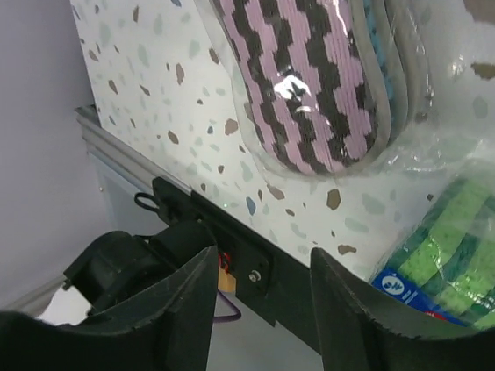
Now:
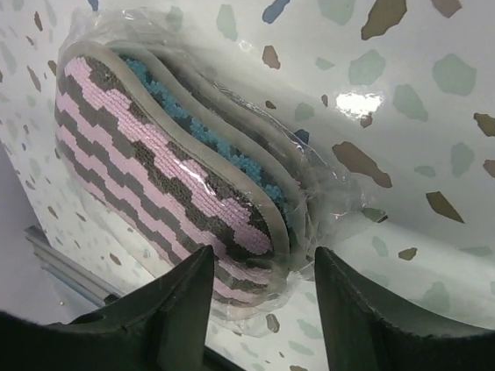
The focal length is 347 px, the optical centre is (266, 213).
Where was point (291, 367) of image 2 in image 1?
[340, 246]
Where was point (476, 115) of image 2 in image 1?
out of view
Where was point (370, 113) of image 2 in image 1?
out of view
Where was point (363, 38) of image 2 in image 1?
out of view
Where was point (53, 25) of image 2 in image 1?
out of view
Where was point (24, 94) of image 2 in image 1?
out of view
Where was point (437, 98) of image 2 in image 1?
out of view
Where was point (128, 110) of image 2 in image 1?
out of view
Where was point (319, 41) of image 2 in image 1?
out of view
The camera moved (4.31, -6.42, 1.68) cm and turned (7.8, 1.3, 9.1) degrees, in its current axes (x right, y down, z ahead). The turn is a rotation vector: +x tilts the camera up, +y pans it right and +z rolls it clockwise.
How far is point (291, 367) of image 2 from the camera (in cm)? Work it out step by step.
In image 1: (340, 246)
Lens distortion: small
Without the rotation = (340, 246) rotated by (-7.8, -1.3, -9.1) degrees = (341, 282)
Disparity in y = 282 - 367 = -85 px
Pixels from centre = 282 - 213 = 69 px
Depth = (focal length * move down - pixels from centre * move ahead) / disparity = (347 * (-6.42) - 69 * 1.68) / (-85) = (-2227.74 - 115.92) / (-85) = -2343.66 / (-85) = 27.6 cm
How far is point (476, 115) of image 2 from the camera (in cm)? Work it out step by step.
In image 1: out of view, so can't triangulate
Estimated depth ~ 12.2 cm
